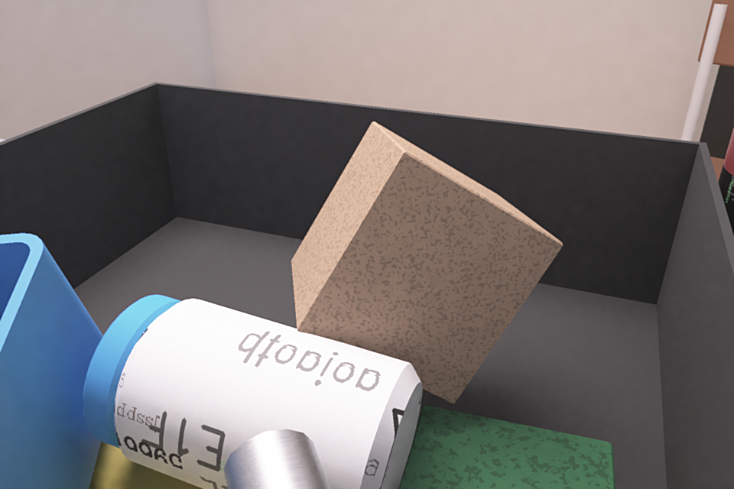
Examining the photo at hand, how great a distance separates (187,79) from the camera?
11.952 feet

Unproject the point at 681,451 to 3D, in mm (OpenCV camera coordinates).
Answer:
(142, 93, 290)

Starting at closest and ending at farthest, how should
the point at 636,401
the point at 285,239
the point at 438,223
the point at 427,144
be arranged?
the point at 438,223
the point at 636,401
the point at 427,144
the point at 285,239

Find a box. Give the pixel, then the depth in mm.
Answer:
(417, 263), 266 mm

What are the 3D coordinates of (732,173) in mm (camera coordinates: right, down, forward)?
(205, -40, 360)

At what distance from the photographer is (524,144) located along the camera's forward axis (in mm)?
427

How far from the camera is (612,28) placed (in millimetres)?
2426

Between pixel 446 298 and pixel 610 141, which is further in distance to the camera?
pixel 610 141

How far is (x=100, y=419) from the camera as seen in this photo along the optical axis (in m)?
0.257

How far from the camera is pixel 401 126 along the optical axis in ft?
1.481

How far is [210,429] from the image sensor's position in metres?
0.238

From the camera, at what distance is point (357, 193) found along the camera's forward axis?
11.26 inches

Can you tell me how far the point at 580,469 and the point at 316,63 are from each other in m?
3.230

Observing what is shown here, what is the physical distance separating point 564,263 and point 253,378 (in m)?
0.284

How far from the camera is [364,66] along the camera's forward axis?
124.04 inches

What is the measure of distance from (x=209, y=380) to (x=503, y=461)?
13.3 cm

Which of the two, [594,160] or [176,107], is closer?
[594,160]

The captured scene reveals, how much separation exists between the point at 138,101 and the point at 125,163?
0.161 feet
